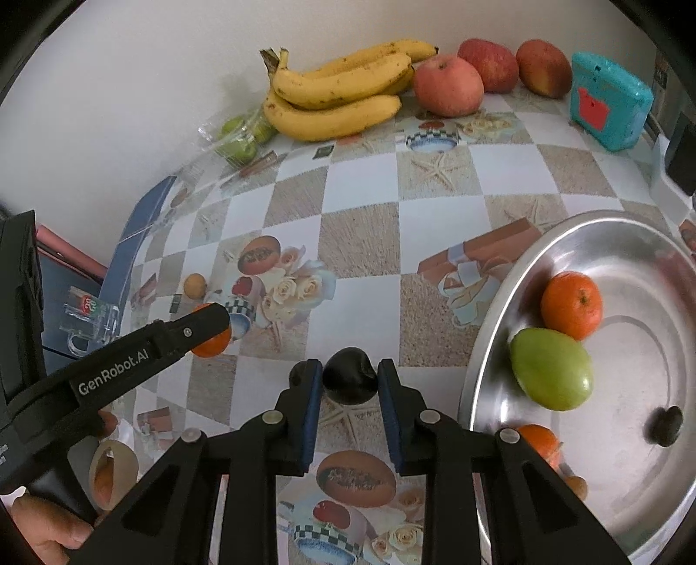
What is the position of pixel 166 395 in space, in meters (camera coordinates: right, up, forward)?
(-0.201, -0.107, 0.233)

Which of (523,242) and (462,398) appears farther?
(523,242)

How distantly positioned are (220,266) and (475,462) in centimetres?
27.5

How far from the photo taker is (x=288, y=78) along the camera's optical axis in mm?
225

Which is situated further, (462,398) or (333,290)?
(333,290)

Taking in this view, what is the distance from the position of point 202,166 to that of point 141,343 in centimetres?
37.7

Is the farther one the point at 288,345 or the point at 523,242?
the point at 288,345

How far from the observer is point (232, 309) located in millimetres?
231

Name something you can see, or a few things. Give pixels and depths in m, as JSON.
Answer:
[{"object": "tray", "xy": [500, 348], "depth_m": 0.120}, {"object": "plum", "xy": [350, 377], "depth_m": 0.117}]

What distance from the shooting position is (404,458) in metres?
0.07

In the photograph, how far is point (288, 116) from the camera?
25.5 cm

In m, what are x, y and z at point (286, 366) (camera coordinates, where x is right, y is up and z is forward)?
(-0.045, -0.050, 0.189)

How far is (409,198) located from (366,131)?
12.1 centimetres

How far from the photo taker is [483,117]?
0.649ft

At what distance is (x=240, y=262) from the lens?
0.813 feet

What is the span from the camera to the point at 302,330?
7.66 inches

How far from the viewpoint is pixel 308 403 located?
3.48 inches

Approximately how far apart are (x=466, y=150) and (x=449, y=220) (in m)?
0.08
